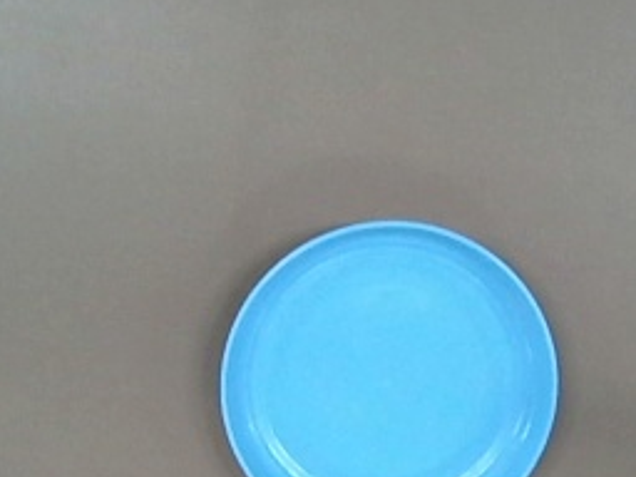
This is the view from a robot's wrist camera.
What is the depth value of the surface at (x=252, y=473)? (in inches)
22.2 in

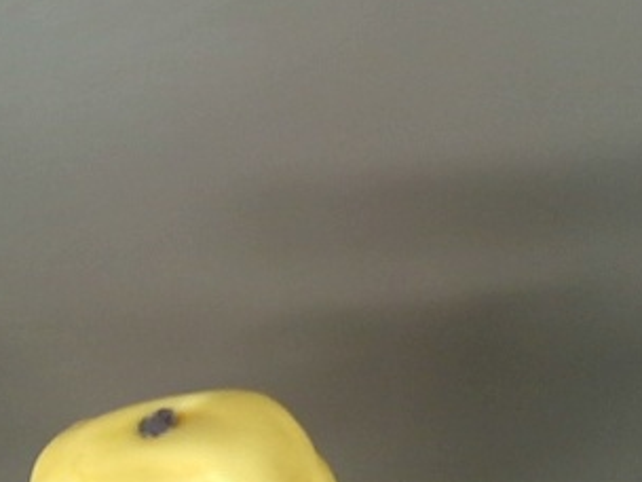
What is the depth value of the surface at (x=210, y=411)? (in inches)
5.5 in

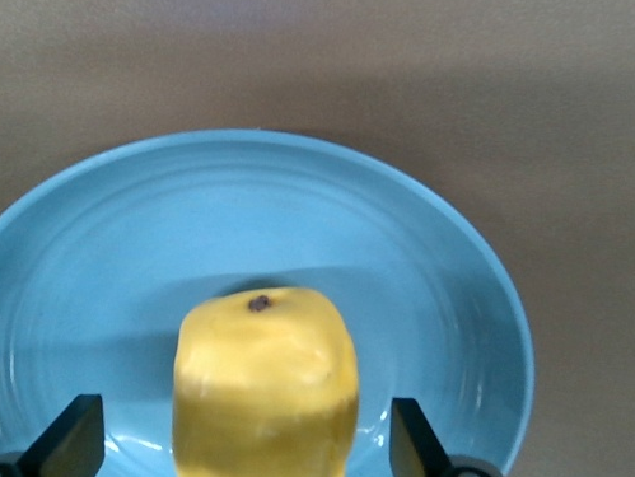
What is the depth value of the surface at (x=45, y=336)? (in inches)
6.4 in

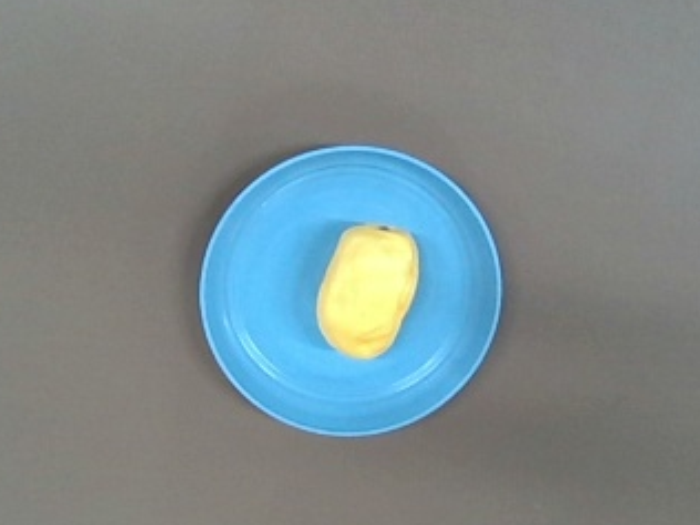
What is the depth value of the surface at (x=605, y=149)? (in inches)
22.5 in

